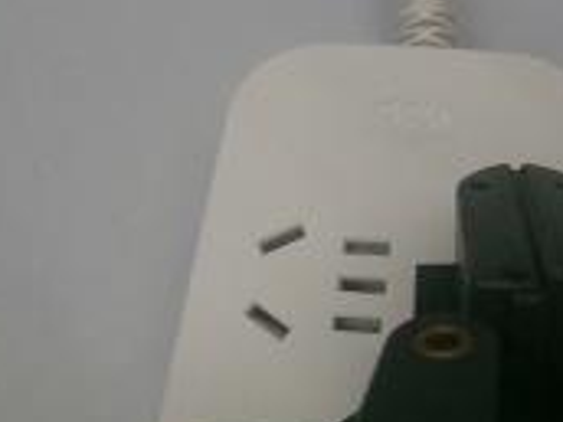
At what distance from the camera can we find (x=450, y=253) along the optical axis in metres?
0.097

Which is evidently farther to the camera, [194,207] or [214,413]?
[194,207]

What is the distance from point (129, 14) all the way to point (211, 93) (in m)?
0.032

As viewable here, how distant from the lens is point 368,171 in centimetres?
11.7

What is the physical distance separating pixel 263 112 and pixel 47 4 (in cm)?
8.6

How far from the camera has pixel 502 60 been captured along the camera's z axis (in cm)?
12.0

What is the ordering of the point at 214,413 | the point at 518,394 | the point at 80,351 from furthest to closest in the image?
the point at 80,351 → the point at 214,413 → the point at 518,394

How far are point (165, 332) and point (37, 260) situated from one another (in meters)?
0.033

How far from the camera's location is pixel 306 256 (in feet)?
0.374

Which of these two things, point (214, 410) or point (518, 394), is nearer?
point (518, 394)

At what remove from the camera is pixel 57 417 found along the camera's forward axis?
0.484 feet

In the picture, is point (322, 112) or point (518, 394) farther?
point (322, 112)

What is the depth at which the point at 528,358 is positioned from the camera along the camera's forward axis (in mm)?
72

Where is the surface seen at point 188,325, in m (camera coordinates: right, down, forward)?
(-0.013, 0.017, 0.115)

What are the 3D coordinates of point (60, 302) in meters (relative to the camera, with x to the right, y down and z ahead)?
(-0.043, 0.018, 0.156)

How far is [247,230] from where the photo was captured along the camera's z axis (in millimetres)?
118

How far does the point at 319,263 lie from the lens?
113mm

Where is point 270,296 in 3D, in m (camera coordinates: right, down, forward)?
(-0.001, 0.013, 0.113)

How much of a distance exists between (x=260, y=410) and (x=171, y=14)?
10.5 centimetres

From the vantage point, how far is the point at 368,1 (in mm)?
167

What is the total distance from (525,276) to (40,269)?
0.373ft

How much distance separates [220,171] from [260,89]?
1.7cm

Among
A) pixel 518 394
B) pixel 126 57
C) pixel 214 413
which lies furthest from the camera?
pixel 126 57
